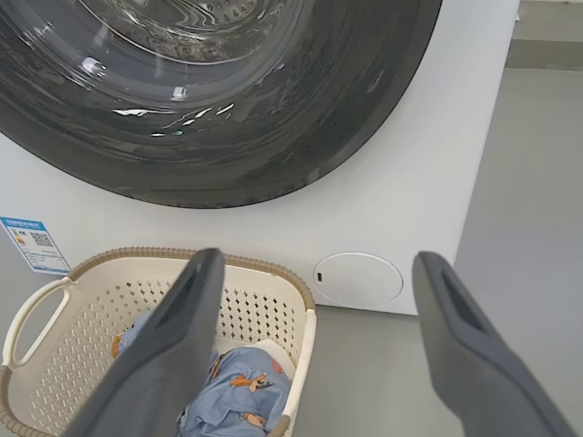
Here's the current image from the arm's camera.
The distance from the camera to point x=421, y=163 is 43.7 cm.
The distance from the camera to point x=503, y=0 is 32.7 cm.
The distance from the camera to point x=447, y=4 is 33.5 cm.
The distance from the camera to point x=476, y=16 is 33.8 cm.
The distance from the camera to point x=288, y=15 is 37.7 cm.
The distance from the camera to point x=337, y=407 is 54.2 cm.
